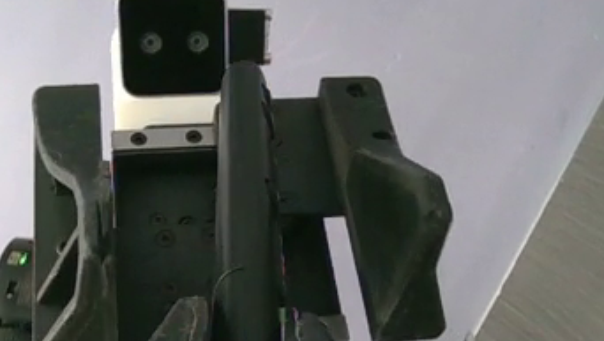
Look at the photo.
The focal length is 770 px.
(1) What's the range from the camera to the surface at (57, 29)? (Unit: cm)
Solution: 68.4
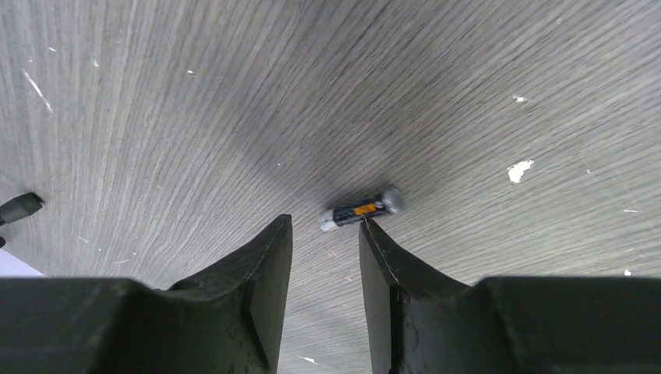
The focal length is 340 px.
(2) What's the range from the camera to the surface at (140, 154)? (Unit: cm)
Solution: 19.0
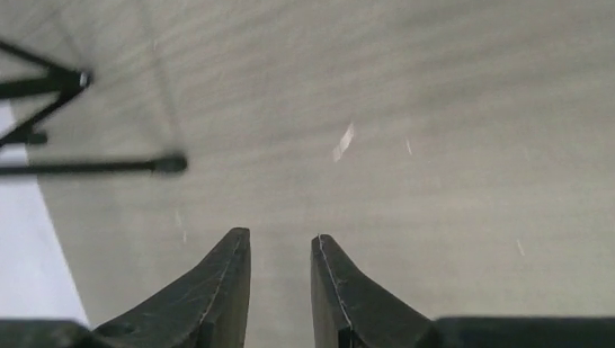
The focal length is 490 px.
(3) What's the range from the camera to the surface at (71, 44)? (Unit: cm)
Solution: 44.2
